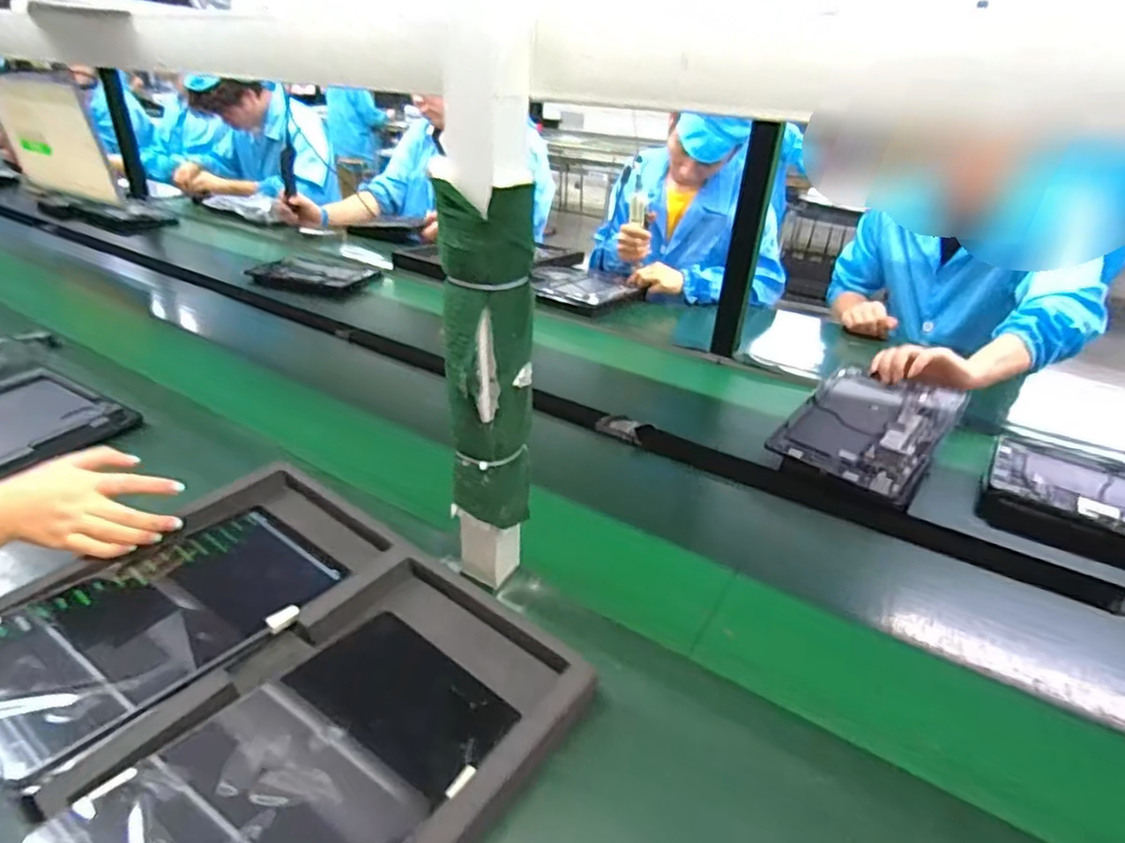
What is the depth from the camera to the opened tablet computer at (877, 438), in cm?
81.6
